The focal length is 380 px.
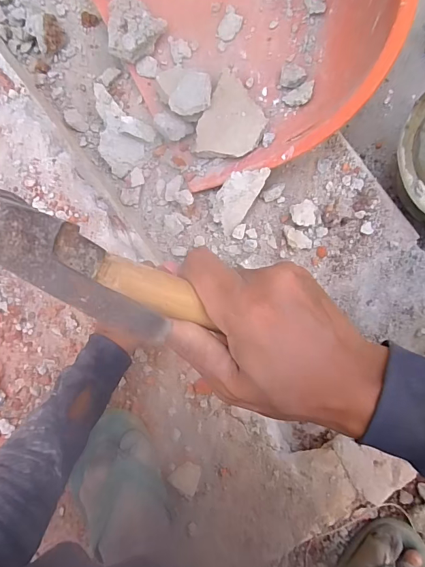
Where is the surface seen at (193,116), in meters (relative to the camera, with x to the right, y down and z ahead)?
(-0.032, -0.276, 0.627)

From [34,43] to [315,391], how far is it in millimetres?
764

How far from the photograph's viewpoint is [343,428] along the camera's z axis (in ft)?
0.664

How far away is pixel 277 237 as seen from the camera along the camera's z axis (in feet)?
2.049

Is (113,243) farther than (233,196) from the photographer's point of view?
No

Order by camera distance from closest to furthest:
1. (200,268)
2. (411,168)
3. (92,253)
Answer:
(92,253)
(200,268)
(411,168)

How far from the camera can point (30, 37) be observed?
675 mm

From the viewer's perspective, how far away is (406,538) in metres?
0.472

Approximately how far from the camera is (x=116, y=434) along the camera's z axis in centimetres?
45.7

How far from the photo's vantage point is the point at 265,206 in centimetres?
63.4

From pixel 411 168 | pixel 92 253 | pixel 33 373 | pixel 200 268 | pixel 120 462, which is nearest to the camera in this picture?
pixel 92 253

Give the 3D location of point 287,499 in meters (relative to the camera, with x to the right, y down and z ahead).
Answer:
(0.093, 0.267, 0.469)

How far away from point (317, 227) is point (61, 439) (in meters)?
0.475

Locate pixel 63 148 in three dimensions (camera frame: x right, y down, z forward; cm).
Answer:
(-21.6, -19.6, 55.0)

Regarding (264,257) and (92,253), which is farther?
(264,257)

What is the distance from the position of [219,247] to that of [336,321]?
43.5 cm

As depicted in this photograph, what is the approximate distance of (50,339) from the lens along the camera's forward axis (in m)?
0.501

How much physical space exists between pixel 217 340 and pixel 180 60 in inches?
23.79

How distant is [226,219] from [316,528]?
44.6cm

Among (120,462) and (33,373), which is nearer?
(120,462)

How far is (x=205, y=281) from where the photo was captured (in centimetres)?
19.0

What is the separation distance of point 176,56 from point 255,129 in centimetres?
19.2

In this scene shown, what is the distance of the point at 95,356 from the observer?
1.226ft
